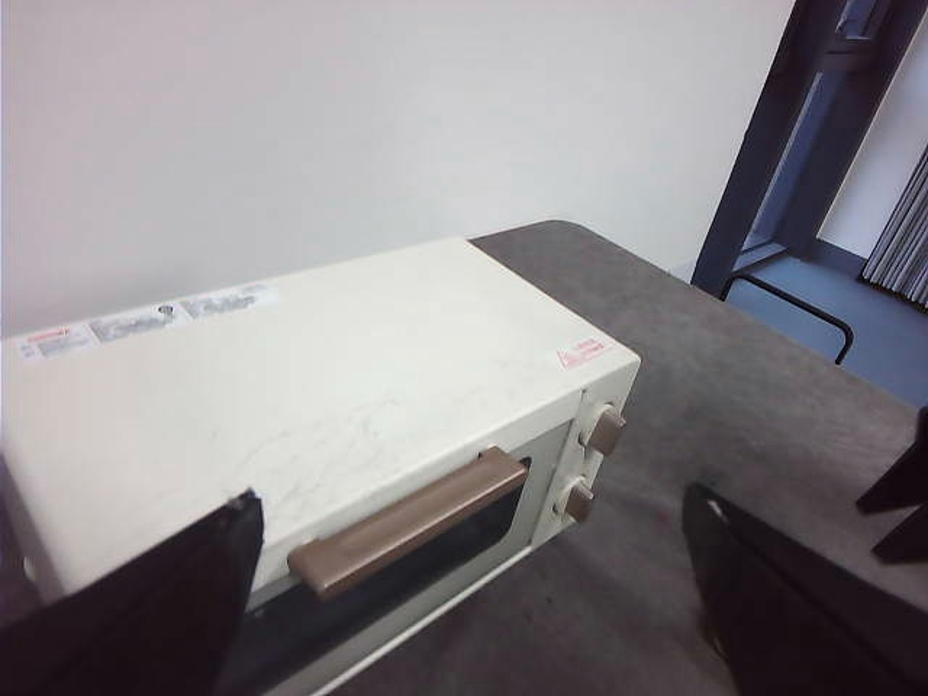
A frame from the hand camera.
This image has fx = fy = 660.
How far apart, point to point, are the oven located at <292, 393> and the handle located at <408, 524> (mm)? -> I get 105 millimetres.
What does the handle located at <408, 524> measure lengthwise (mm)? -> 136 millimetres or so.
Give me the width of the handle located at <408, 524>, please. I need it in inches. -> It measures about 1 inch.
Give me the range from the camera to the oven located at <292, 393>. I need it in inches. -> I'd estimate 15 inches.
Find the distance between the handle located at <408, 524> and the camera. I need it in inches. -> It's about 13 inches away.
